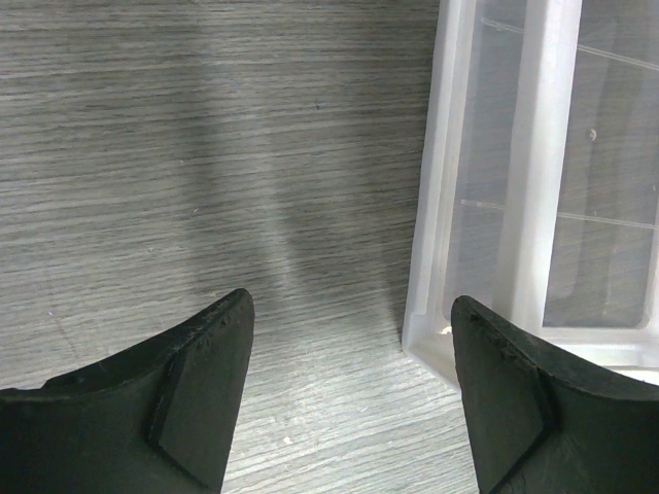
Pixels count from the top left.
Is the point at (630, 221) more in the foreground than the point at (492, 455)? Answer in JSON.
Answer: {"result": false}
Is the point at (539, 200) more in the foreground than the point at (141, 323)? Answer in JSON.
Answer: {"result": true}
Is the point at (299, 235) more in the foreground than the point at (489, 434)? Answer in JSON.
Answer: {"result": false}
